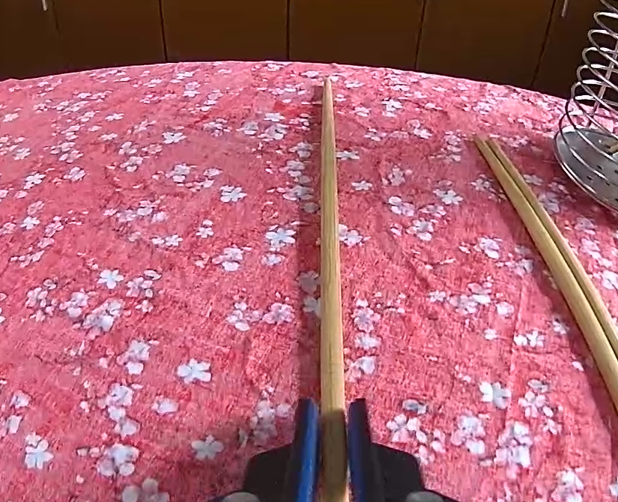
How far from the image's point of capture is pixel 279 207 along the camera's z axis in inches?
7.61

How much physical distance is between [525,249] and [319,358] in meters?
0.101

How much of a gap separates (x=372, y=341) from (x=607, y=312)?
0.303 ft

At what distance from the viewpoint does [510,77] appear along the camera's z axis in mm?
1260

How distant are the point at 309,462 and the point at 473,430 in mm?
60

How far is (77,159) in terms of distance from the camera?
0.225 meters

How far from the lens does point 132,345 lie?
0.144m

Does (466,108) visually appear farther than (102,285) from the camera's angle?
Yes

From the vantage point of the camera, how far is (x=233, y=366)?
13.9cm

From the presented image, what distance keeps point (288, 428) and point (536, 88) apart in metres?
1.465

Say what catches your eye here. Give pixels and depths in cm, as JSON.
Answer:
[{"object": "wooden chopstick", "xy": [330, 262], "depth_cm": 16.7}, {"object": "red cloth", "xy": [37, 300], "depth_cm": 15.6}]

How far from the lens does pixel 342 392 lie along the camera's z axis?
0.130 meters

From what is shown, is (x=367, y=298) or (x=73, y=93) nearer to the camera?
(x=367, y=298)

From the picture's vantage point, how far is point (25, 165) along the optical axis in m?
0.224

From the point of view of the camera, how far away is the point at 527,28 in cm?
113.2

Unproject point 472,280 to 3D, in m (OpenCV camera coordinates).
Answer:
(0.061, 0.010, 0.166)

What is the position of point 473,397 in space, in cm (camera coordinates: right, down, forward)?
(5.1, 4.5, 13.1)

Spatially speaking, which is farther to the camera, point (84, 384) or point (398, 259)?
point (398, 259)
